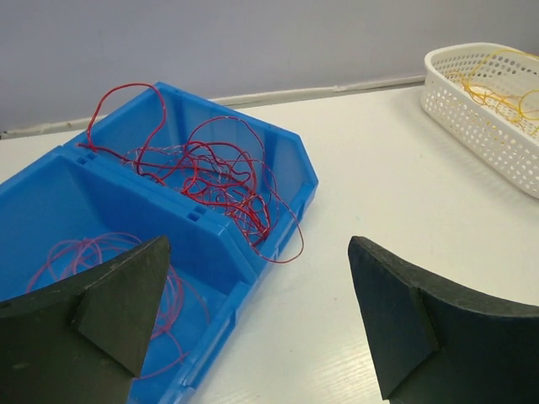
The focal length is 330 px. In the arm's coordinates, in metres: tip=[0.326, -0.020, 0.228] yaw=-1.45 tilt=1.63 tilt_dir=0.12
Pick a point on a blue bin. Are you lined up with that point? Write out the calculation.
Blue bin: at (77, 194)
Going straight down, the gripper lands at: (253, 379)
Error right in the picture ~ -0.199 m
Error up in the picture ~ 0.165 m
Picture right, in the arm's axes = (cos(yaw), sin(yaw)) = (cos(-1.45), sin(-1.45)) = (0.121, -0.993)
Picture up, in the arm's axes = (-sin(yaw), cos(yaw)) = (0.993, 0.121)
Move = error right * picture right + error up * picture up = -0.199 * (0.121, -0.993) + 0.165 * (0.993, 0.121) = (0.140, 0.218) m
New position = tip + move = (0.326, -0.020) + (0.140, 0.218) = (0.466, 0.198) m
Length of the move = sqrt(0.140**2 + 0.218**2) = 0.259 m
Lined up (within 0.02 m)? 0.259 >= 0.02, so no
